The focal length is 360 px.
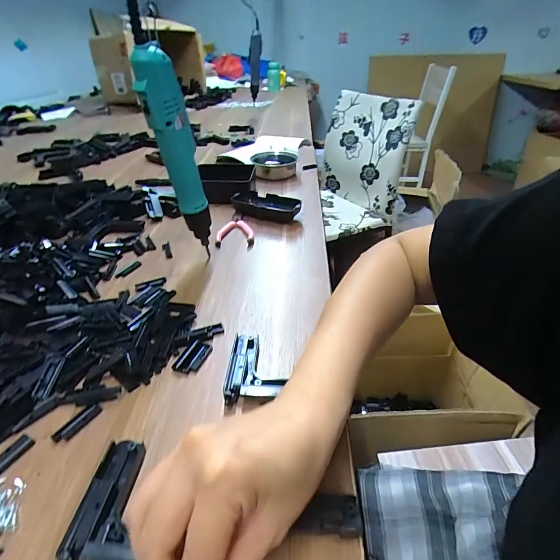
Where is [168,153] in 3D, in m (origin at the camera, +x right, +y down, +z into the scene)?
(-0.116, -0.132, 0.374)

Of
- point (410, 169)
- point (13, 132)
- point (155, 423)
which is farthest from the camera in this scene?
point (410, 169)

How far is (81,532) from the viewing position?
0.677 ft

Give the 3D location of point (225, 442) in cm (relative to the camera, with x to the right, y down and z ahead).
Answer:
(-2.6, 7.8, 17.2)

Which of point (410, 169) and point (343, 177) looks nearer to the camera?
point (343, 177)

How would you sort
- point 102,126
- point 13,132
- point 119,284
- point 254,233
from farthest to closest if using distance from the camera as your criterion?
1. point 102,126
2. point 13,132
3. point 254,233
4. point 119,284

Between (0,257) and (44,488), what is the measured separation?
0.984ft

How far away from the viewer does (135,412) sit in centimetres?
28.6

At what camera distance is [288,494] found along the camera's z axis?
0.17m

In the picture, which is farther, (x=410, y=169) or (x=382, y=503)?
(x=410, y=169)

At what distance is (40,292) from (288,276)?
27.5cm

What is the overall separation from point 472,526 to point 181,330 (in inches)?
13.67

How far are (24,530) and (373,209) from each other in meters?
1.32

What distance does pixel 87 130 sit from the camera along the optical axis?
141.8 cm

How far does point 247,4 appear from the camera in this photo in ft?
3.89

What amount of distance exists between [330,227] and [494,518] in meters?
0.99

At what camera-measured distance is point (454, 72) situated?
1.96 metres

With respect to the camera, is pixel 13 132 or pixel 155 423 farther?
pixel 13 132

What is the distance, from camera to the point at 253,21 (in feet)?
4.39

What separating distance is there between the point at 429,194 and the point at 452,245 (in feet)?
5.18

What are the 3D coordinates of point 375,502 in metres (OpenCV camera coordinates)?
(0.111, 0.257, 0.417)

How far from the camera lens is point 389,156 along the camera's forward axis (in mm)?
1226

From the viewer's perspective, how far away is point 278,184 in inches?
27.24
